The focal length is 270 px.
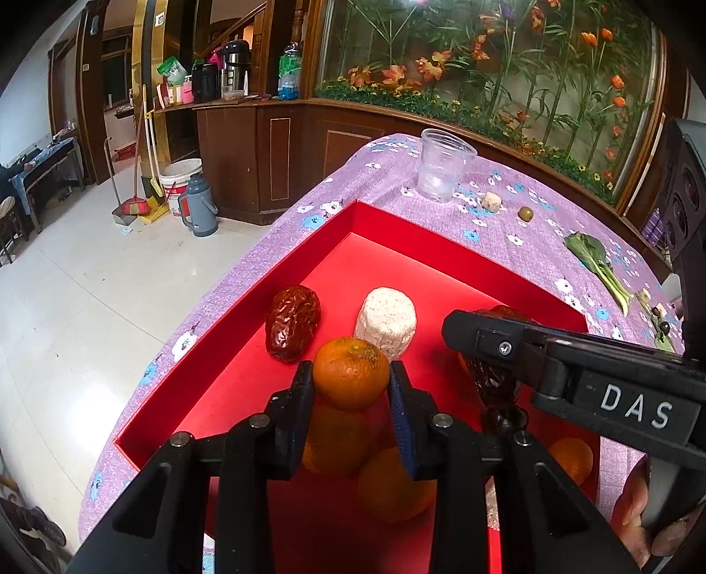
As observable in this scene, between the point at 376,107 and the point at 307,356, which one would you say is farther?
the point at 376,107

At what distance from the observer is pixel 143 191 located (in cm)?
151.3

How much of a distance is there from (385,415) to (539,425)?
11.3 centimetres

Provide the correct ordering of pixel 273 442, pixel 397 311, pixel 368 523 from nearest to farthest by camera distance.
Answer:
1. pixel 273 442
2. pixel 368 523
3. pixel 397 311

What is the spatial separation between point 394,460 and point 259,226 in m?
1.589

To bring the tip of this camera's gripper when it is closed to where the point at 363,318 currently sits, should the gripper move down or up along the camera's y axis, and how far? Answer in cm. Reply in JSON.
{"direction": "up", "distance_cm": 2.4}

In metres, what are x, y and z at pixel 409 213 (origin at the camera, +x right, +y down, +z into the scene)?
(0.066, -0.096, 0.296)

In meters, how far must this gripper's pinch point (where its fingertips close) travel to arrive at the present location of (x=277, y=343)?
0.039

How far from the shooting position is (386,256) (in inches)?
8.83

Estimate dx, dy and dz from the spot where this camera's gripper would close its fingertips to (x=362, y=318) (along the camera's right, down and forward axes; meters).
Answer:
(0.005, -0.024, 0.014)

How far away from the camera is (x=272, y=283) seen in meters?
0.151

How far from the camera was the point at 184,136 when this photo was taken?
1.373m

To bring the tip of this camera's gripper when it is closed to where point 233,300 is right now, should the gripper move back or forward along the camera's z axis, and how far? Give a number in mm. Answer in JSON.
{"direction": "forward", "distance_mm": 48}

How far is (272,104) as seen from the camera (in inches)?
40.15

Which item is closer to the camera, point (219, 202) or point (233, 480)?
point (233, 480)

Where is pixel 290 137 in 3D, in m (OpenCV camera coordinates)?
(-0.319, -0.823, 1.197)

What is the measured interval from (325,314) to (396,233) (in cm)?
9.7

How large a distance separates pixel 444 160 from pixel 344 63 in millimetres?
1184

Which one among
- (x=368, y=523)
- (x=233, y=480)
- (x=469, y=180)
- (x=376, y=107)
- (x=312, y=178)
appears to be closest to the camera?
(x=233, y=480)

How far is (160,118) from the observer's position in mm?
1123

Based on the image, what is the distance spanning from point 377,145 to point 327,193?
0.858 ft

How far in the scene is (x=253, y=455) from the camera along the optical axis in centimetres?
6.1

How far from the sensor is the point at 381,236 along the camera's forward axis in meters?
0.228

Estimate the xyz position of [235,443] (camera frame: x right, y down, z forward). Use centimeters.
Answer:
(-3.3, 4.1, 6.4)

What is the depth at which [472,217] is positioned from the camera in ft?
1.065

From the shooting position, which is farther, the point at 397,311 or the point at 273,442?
the point at 397,311

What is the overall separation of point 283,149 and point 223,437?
1457mm
